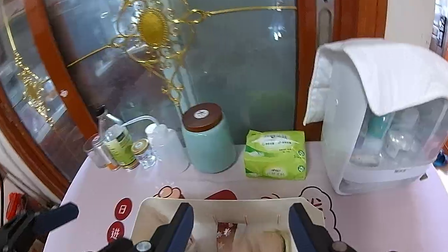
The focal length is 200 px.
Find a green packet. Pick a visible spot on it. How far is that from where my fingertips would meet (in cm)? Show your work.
Where the fingertips would meet: at (242, 209), depth ≈ 12.9 cm
Green packet: at (273, 154), depth ≈ 39.7 cm
Forward = object depth − fingertip depth = 39.7 − 12.9 = 26.8 cm
Right of the fingertips ≈ 6.5 cm
Down from the fingertips ≈ -3.7 cm
Total distance = √(forward² + right² + down²) = √(26.8² + 6.5² + (-3.7)²) = 27.8 cm
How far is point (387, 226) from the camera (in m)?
0.309
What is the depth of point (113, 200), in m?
0.439
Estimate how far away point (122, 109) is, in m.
0.478
